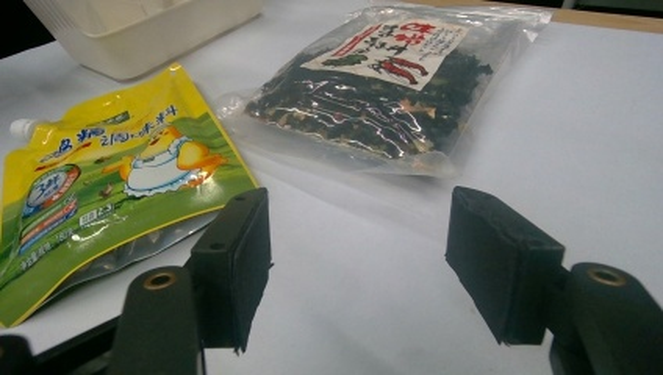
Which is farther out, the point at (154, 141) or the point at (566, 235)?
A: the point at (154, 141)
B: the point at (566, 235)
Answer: A
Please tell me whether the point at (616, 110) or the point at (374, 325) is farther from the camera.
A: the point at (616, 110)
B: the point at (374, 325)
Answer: A
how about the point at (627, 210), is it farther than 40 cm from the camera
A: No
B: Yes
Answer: A
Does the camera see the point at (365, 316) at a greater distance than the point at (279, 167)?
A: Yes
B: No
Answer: B
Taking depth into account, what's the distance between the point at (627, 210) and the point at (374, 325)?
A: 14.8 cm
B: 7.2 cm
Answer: A
